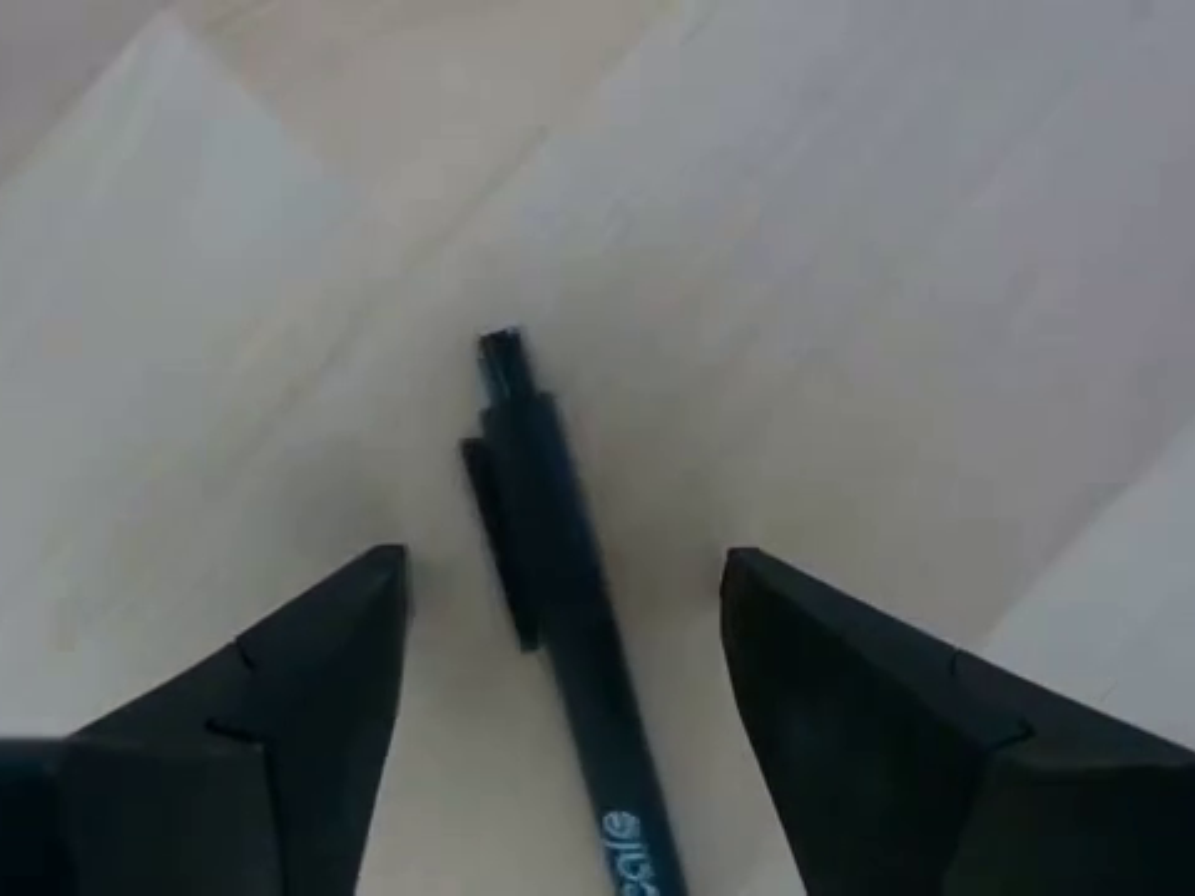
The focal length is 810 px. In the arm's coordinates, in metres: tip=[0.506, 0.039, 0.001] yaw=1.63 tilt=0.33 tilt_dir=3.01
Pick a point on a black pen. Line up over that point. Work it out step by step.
Black pen: pixel (553, 620)
Spot straight below the gripper: (562, 596)
Error right in the image ≈ -0.002 m
Error up in the image ≈ -0.002 m
Image right, in the arm's axes = (cos(yaw), sin(yaw)) = (cos(1.63), sin(1.63)) = (-0.059, 0.998)
Image up, in the arm's axes = (-sin(yaw), cos(yaw)) = (-0.998, -0.059)
Move = error right × image right + error up × image up = -0.002 × (-0.059, 0.998) + (-0.002) × (-0.998, -0.059) = (0.002, -0.002) m
New position = tip + move = (0.506, 0.039) + (0.002, -0.002) = (0.508, 0.037) m
Length of the move = √(0.002² + (-0.002)²) = 0.003 m
Lined up to begin with (within 0.02 m)? 0.003 < 0.02, so yes
